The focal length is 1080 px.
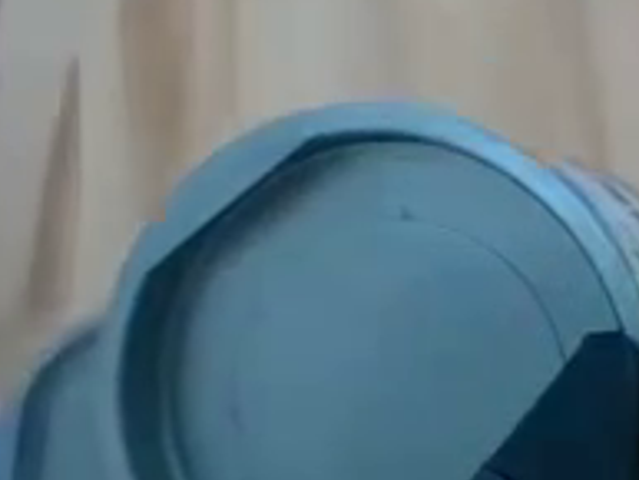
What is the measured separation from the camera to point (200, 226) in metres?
0.123

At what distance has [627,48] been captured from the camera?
0.335 m

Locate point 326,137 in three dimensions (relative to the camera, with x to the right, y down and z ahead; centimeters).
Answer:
(0.1, -1.1, 11.7)

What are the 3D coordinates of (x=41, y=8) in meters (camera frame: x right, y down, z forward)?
(-0.104, -0.090, 0.442)

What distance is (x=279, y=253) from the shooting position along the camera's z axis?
0.401 feet

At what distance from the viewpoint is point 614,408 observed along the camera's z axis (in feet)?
0.270

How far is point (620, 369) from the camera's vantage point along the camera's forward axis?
0.091 meters

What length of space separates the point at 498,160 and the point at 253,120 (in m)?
0.283

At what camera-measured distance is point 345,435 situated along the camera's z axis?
0.386ft

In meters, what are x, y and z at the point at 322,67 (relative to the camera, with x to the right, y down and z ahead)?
(0.002, -0.060, 0.382)

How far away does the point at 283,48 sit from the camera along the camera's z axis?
391mm

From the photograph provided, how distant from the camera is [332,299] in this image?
0.392 feet

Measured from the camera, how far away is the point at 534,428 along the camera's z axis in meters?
0.080

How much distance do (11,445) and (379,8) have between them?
0.190 m

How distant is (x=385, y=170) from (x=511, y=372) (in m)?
0.026

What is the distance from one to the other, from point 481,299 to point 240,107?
28.8 cm

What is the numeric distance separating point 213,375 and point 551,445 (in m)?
0.055
